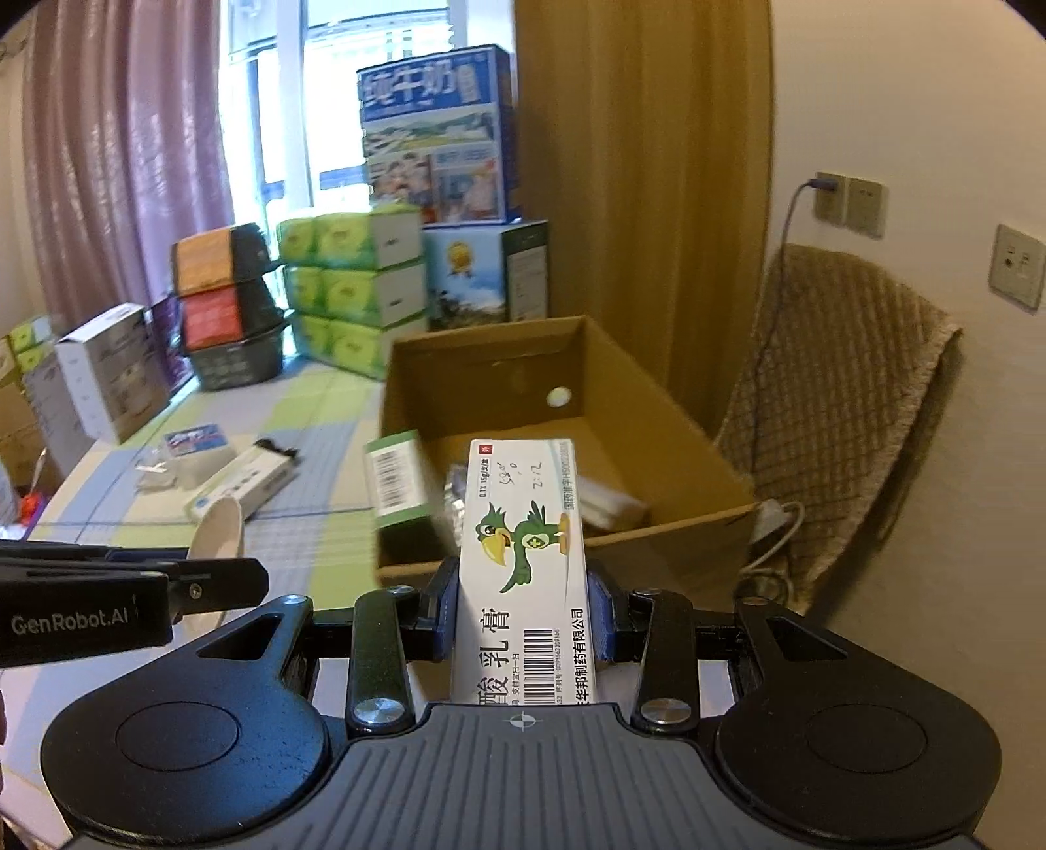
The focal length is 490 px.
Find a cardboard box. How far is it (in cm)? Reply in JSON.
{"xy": [495, 382], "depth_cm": 54.0}
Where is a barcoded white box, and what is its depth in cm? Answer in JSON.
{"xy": [524, 633], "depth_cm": 11.7}
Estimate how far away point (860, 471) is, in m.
0.59
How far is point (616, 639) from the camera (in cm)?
9.6
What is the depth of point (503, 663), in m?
0.11
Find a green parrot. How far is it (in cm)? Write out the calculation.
Pixel: (531, 532)
Edge pixels: (486, 553), (568, 518)
Size in pixels = sqrt((568 - 486)^2 + (553 - 518)^2) = 89 px
Actual size ≈ 2.5 cm
Depth = focal length * actual size / size in pixels = 490 * 2.5 / 89 = 13.8 cm
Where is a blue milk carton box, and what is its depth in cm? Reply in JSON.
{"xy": [437, 119], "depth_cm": 57.5}
